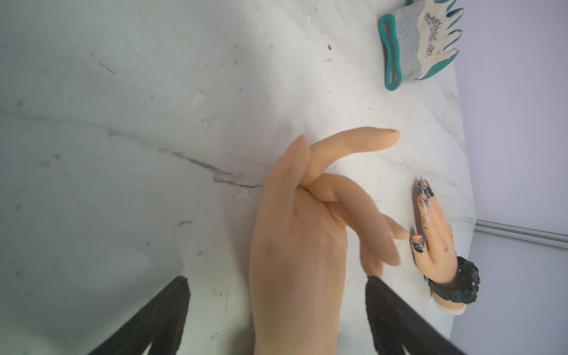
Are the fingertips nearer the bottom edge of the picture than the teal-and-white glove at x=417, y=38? yes
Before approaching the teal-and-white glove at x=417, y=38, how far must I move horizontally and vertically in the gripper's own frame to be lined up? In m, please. right by 0.160 m / up by 0.116 m
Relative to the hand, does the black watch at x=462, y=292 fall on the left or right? right
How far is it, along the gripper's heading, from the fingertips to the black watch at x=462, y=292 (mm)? 133 mm
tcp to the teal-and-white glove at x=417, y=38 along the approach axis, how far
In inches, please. 8.3 in
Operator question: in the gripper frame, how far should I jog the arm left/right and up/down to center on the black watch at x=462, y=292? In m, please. right by 0.281 m / down by 0.200 m
